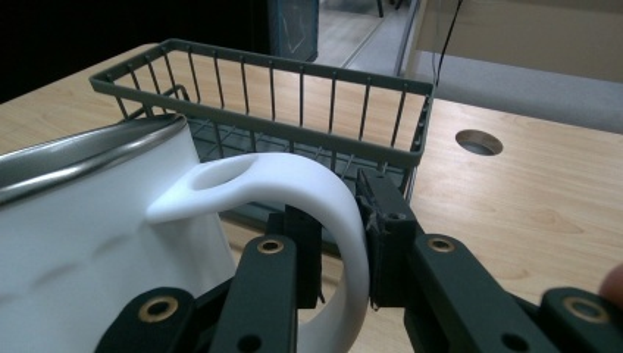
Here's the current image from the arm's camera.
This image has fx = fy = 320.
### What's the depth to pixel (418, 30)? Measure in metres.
Approximately 1.427 metres.

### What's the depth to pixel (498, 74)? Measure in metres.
Approximately 2.144 metres.

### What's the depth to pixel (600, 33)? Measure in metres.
Approximately 1.201 metres.

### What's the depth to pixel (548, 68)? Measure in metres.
Approximately 1.327 metres.

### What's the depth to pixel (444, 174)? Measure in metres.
Approximately 0.311 metres.

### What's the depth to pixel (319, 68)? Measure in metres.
Approximately 0.250 metres.

